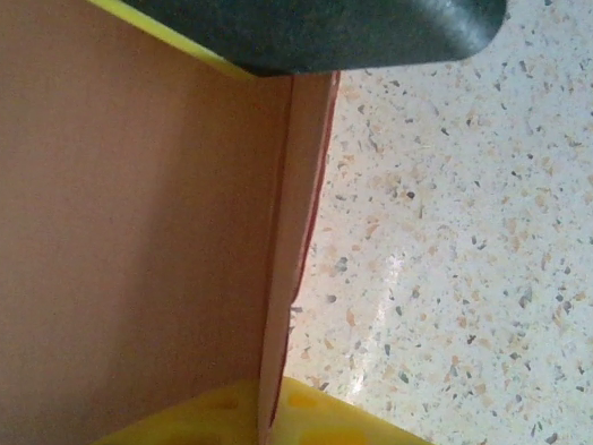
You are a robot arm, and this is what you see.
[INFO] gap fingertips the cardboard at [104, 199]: 54 mm.
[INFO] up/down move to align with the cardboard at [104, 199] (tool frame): 38 mm up.
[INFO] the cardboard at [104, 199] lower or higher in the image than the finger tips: Higher.
